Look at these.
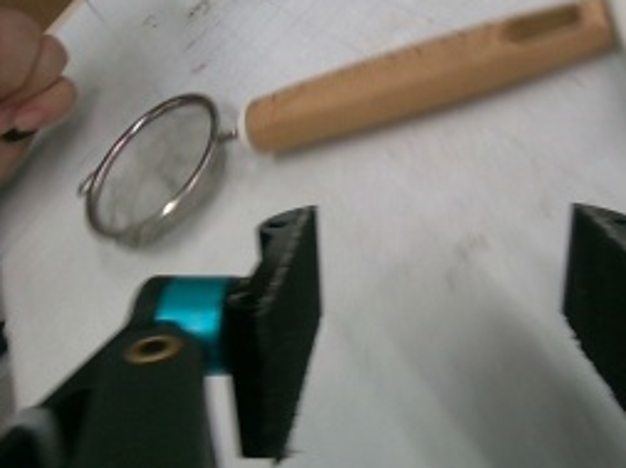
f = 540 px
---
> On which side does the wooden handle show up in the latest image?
right
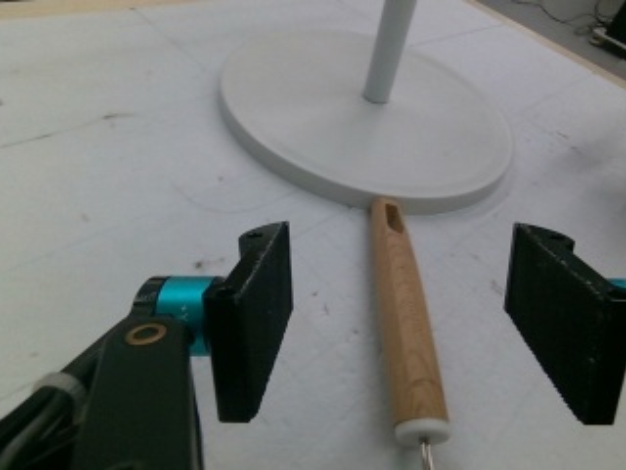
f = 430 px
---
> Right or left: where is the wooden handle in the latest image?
right
